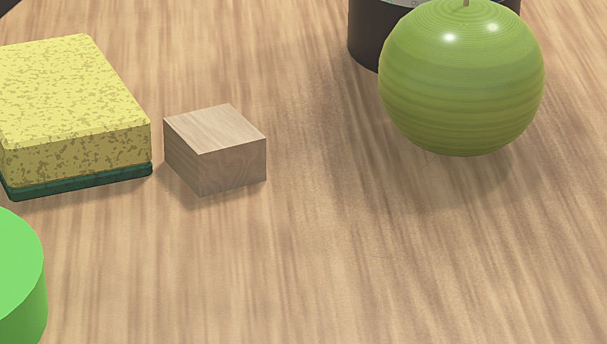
How far off is the sponge at (66, 120) from whoever took this picture?
64.0 cm
The block at (215, 150) is how far from the sponge at (66, 120)?
6.6 cm
Estimate depth: the block at (215, 150).
63.3 cm
Distance of the surface at (372, 59) relative to the surface at (19, 311)?
27.6 cm
